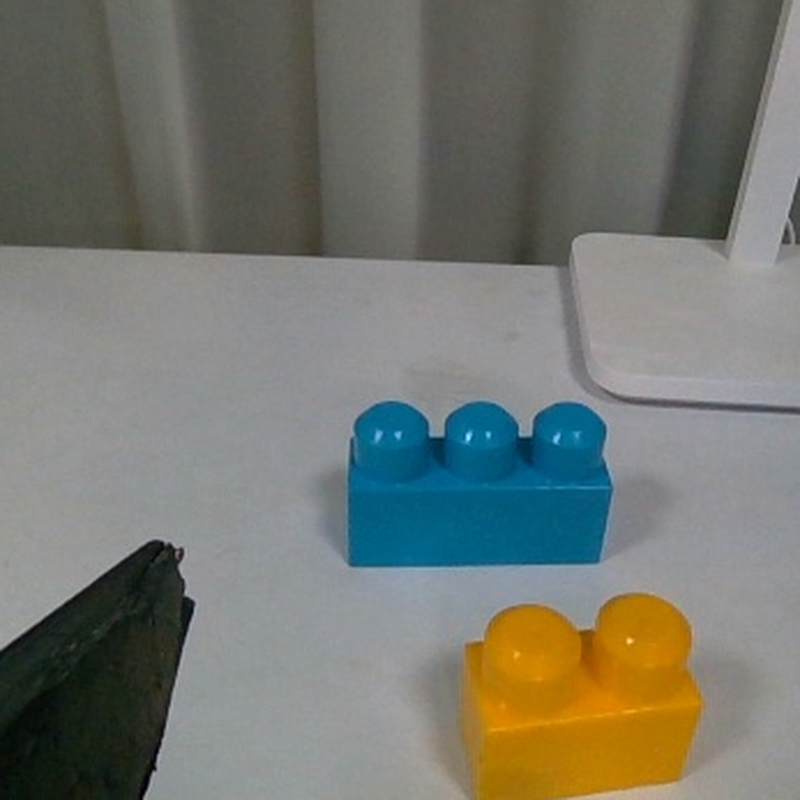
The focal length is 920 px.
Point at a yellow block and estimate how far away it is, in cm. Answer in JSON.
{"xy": [570, 711], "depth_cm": 25.0}
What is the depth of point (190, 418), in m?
0.428
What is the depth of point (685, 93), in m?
0.586
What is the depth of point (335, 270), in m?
0.568
